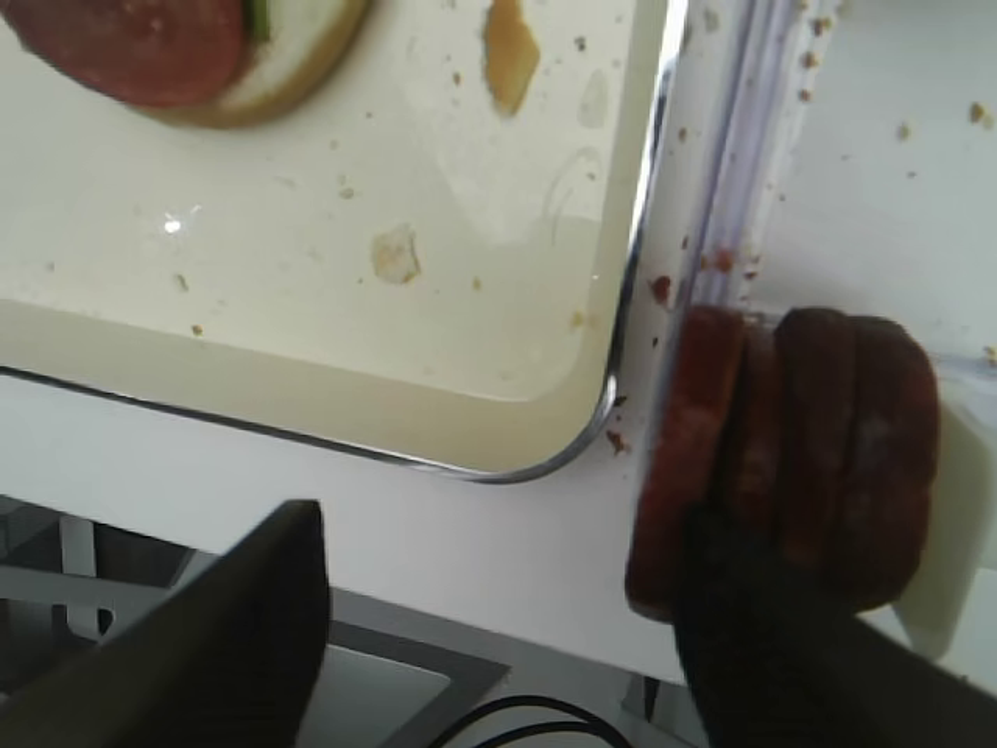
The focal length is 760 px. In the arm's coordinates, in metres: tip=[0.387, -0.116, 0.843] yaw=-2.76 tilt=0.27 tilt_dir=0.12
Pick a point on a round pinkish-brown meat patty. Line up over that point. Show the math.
Round pinkish-brown meat patty: at (147, 53)
Going straight down, the gripper lands at: (562, 430)
Error right in the picture ≈ -0.088 m
Error up in the picture ≈ 0.077 m
Picture right, in the arm's axes = (cos(yaw), sin(yaw)) = (cos(-2.76), sin(-2.76)) = (-0.928, -0.372)
Picture up, in the arm's axes = (-sin(yaw), cos(yaw)) = (0.372, -0.928)
Move = error right * picture right + error up * picture up = -0.088 * (-0.928, -0.372) + 0.077 * (0.372, -0.928) = (0.110, -0.039) m
Goal = tip + move = (0.387, -0.116) + (0.110, -0.039) = (0.497, -0.155) m
Length of the move = sqrt(0.110^2 + (-0.039)^2) = 0.117 m
Lined up already (within 0.02 m)? 0.117 >= 0.02, so no
